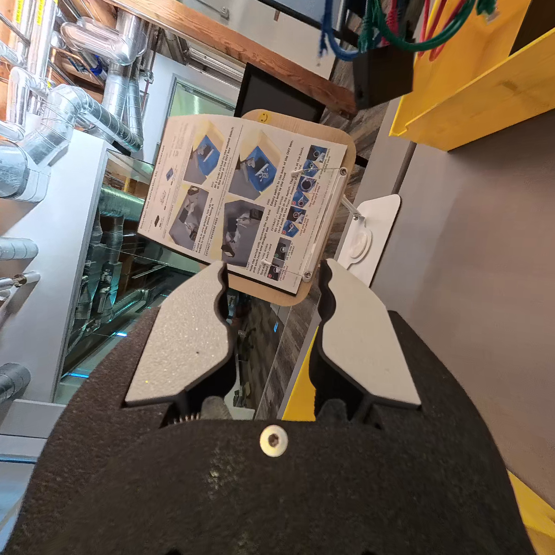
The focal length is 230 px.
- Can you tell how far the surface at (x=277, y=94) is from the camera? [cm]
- Around 84.6 cm.
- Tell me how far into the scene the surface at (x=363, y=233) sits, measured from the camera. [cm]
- Around 52.9 cm.
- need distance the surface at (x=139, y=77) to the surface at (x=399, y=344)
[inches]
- Around 185.0 in.
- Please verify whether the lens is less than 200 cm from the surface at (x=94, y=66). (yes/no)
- No.
